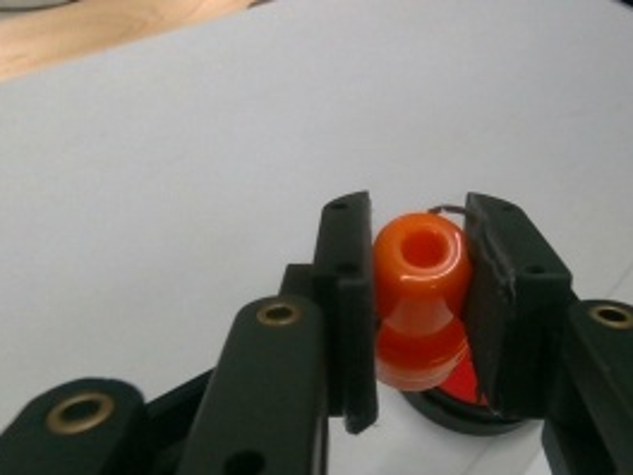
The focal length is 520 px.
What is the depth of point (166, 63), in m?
0.296
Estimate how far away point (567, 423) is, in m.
0.080
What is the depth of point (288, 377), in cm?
6.4
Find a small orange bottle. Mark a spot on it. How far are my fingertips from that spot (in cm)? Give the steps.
Where the fingertips would meet: pixel (404, 265), depth ≈ 10.8 cm
Small orange bottle: pixel (420, 260), depth ≈ 10.5 cm
Ahead = object depth - fingertip depth = 10.5 - 10.8 = -0.3 cm
Right of the fingertips ≈ 0.3 cm
Down from the fingertips ≈ -0.1 cm
Total distance = √(ahead² + right² + down²) = √((-0.3)² + 0.3² + (-0.1)²) = 0.4 cm
